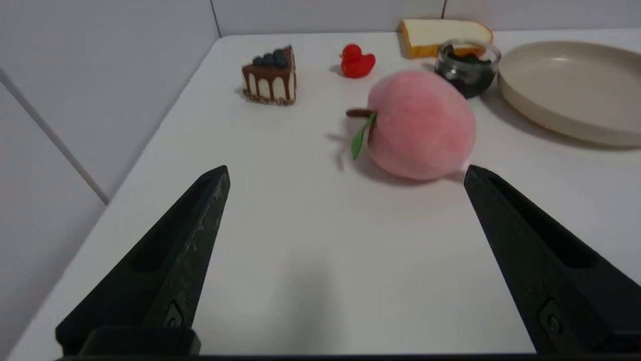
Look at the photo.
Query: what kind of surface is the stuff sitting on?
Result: It's all on a plain, smooth white surface with pale panels around it.
Query: What's the distance to the brown plate at <550, 118> from the camera position? Roughly is fine.
Result: 14 inches
Query: Where along the depth axis is the spot at pixel <362, 105>, counting from the camera? Roughly is fine.
Result: 17 inches
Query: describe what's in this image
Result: A view between two black gripper fingers of a white surface holding a pink plush fruit, a slice of cake, a small red duck, a bread slice, a small glass container with dark contents and a beige plate.
Query: So how far away from us is the cake slice at <269, 74> in this picture? Roughly is fine.
Result: 16 inches
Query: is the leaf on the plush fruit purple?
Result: No, it's green.
Query: Estimate the camera's range to the pink plush peach at <418, 126>. Roughly is fine.
Result: 11 inches
